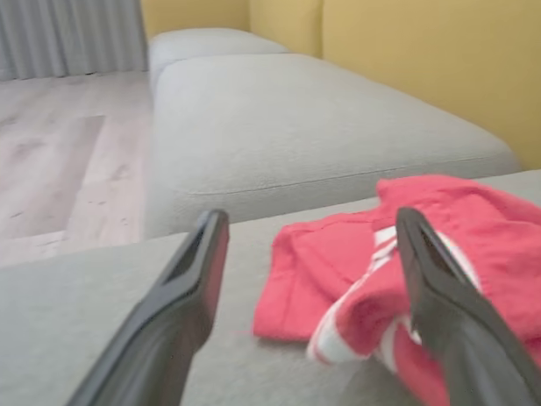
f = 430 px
### Please tell me the depth of pixel 88,166 as seen from the camera.
[A] 892 millimetres [B] 4914 millimetres [C] 2782 millimetres [D] 1575 millimetres
[D] 1575 millimetres

### How far is pixel 160,20 from where the picture was taken?
[A] 1836 millimetres [B] 2600 millimetres
[B] 2600 millimetres

### Work out how far pixel 524,403 is from the camera's viewpoint.
[A] 36 millimetres [B] 58 millimetres
[B] 58 millimetres

### What depth does the camera see pixel 343,397 at?
[A] 1503 millimetres [B] 199 millimetres [C] 767 millimetres [D] 391 millimetres
[B] 199 millimetres

### How far from pixel 531,276 is pixel 514,43?
[A] 201 millimetres [B] 453 millimetres [C] 681 millimetres [D] 302 millimetres
[C] 681 millimetres

### Is pixel 531,276 at a shallower depth than pixel 252,12?
[A] Yes [B] No
[A] Yes

